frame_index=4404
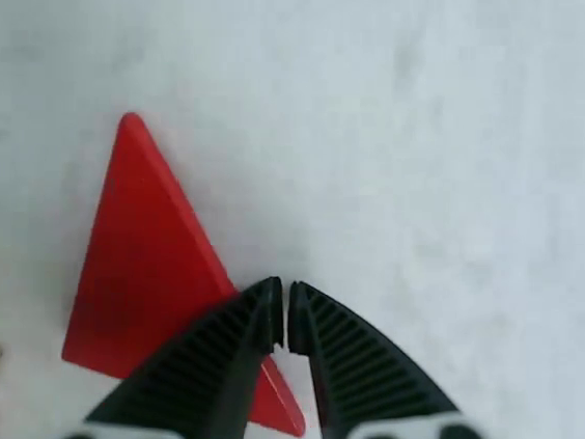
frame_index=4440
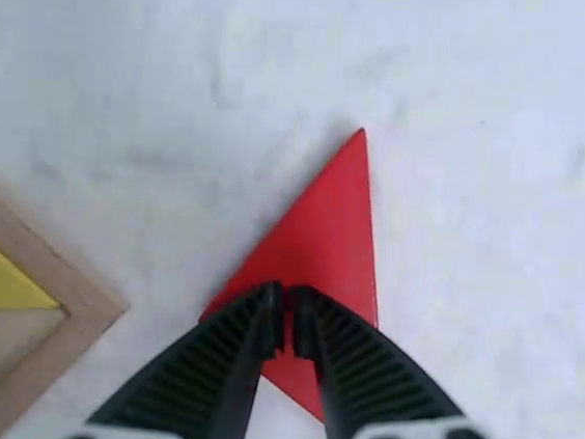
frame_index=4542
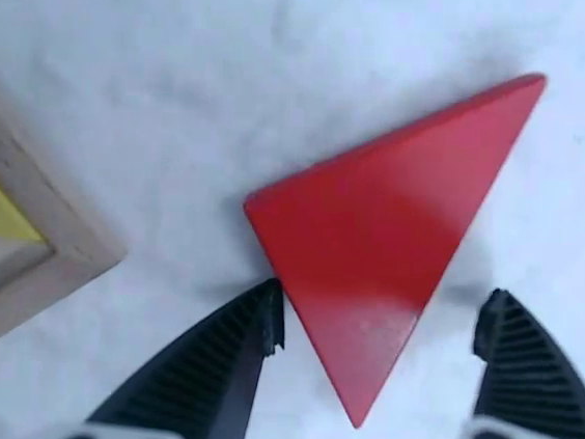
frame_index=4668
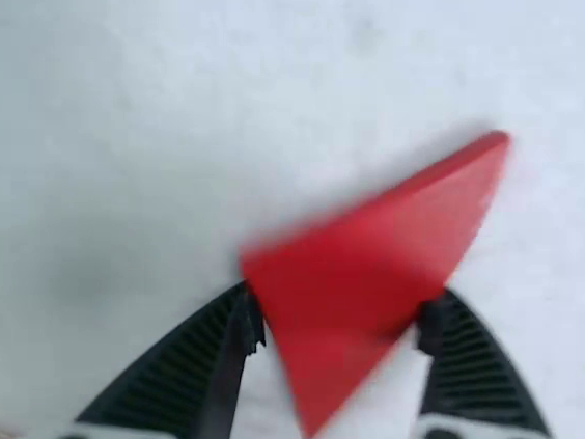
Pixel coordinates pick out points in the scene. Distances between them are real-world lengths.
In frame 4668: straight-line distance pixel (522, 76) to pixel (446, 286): 4.9 cm
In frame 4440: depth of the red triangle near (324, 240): 12.9 cm
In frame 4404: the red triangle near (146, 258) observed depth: 11.1 cm
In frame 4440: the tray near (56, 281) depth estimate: 13.0 cm
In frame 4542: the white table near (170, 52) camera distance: 10.3 cm
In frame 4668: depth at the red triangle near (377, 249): 11.0 cm
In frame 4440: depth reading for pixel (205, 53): 12.4 cm
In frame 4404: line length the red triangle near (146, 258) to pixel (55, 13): 5.8 cm
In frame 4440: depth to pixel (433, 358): 13.6 cm
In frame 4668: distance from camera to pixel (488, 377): 9.1 cm
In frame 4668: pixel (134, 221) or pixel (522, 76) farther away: pixel (134, 221)
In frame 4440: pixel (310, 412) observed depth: 13.7 cm
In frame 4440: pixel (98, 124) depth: 12.6 cm
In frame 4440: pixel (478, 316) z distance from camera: 13.4 cm
